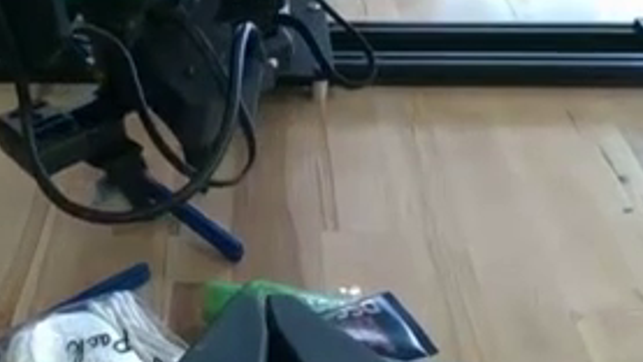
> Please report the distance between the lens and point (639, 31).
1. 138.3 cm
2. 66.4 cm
2. 66.4 cm
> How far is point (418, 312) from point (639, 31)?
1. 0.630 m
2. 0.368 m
2. 0.368 m
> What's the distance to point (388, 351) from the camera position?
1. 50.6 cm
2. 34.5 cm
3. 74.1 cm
2. 34.5 cm
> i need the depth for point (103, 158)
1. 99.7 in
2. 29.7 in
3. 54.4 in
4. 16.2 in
4. 16.2 in
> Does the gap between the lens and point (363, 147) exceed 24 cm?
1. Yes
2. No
1. Yes
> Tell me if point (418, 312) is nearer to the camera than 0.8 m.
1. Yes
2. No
1. Yes
